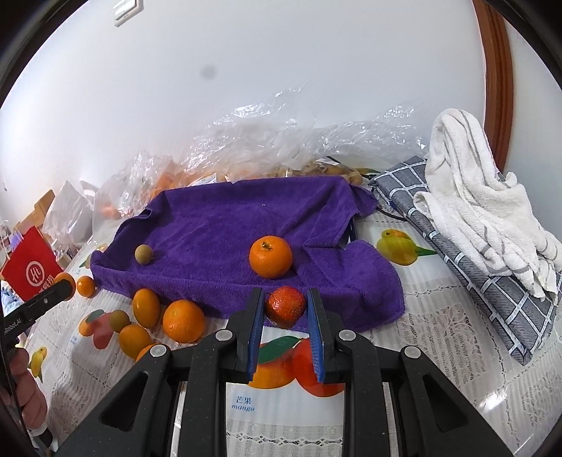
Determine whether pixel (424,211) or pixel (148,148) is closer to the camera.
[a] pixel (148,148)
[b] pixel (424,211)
b

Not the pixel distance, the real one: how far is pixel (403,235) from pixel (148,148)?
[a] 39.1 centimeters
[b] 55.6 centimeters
b

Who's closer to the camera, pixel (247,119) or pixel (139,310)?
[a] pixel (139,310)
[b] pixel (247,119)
a

